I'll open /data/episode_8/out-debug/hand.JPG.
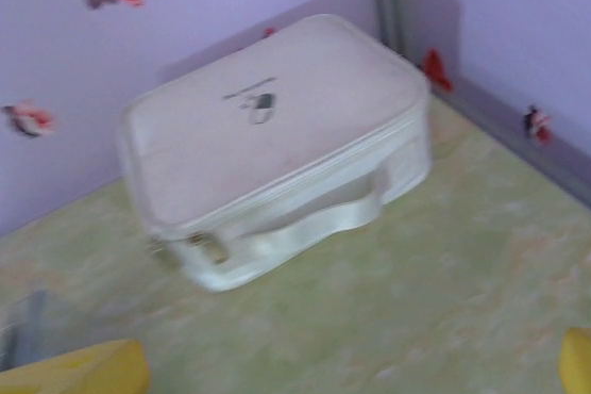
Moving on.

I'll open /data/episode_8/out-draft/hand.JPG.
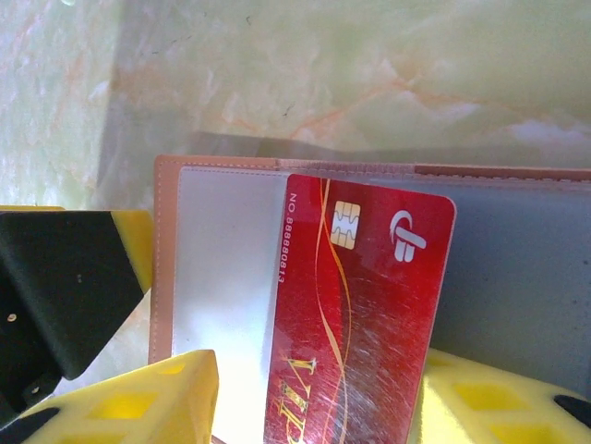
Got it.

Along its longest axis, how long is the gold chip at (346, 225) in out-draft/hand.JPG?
roughly 1.0 cm
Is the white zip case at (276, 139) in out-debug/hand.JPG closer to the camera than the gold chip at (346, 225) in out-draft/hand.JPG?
no
